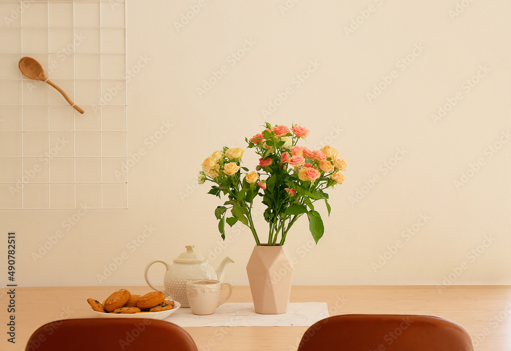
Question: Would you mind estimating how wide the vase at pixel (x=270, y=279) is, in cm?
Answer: 11.1 cm

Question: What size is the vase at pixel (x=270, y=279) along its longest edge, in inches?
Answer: 6.8 in end to end.

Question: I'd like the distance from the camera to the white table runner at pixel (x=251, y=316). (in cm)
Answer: I'd estimate 163.1 cm.

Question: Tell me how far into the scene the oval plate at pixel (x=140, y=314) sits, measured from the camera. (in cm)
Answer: Looks like 149.2 cm.

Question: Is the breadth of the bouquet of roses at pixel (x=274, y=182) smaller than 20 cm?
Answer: no

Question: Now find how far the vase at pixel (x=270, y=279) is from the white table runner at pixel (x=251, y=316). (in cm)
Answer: Approximately 10.8 cm.

